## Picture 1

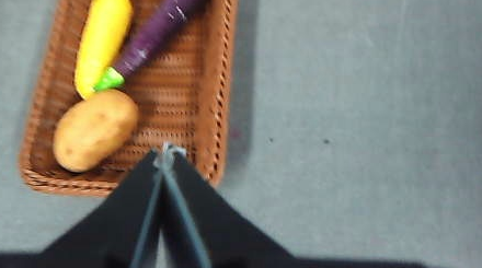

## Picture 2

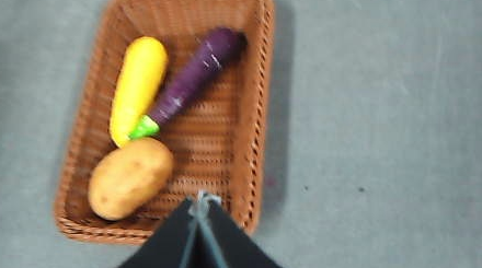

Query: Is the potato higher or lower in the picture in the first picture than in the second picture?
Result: Higher.
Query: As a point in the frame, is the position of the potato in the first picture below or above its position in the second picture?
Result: Above.
